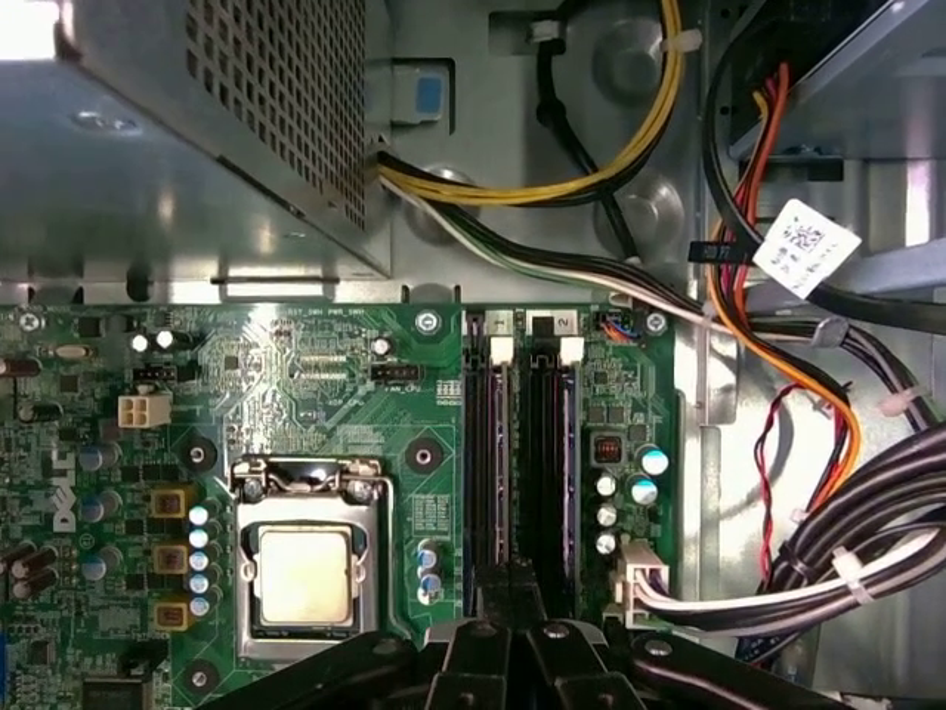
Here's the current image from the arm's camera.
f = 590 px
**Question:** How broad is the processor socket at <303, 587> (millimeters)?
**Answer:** ~31 millimeters

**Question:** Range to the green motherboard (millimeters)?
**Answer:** ~192 millimeters

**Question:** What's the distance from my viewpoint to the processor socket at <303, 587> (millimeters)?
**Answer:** ~186 millimeters

